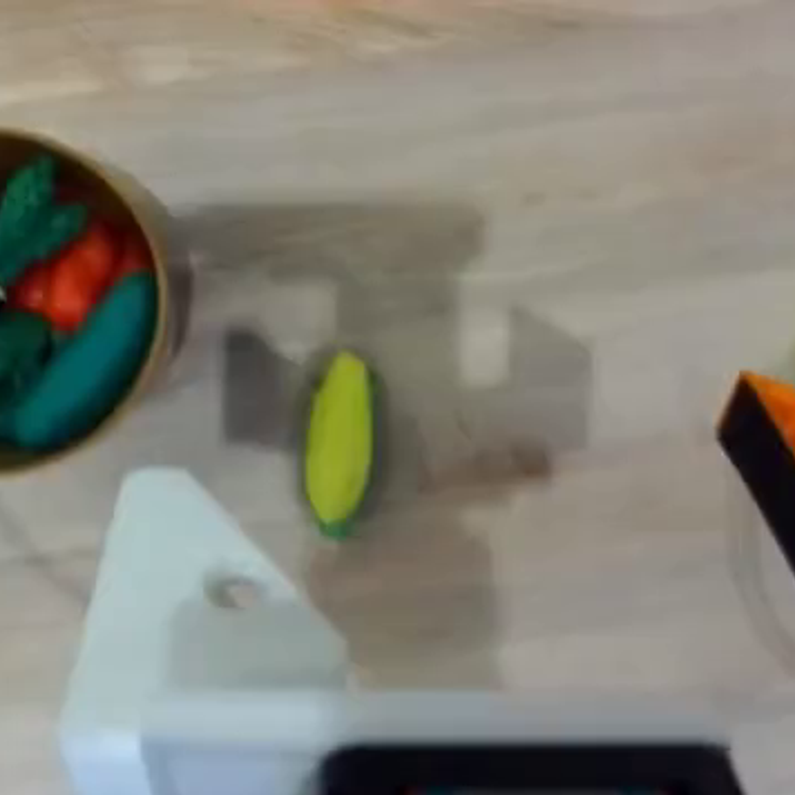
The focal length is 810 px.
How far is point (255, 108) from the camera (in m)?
0.434
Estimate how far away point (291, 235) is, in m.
0.433
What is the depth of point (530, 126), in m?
0.440
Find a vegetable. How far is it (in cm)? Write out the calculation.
Location: (338, 438)
Opposite edges: (333, 536), (346, 349)
Size in the image = sqrt((346 - 333)**2 + (536 - 349)**2) = 187 px
True size ~ 9.6 cm
Depth = focal length * true size / size in the image = 810 * 9.6 / 187 = 41.6 cm
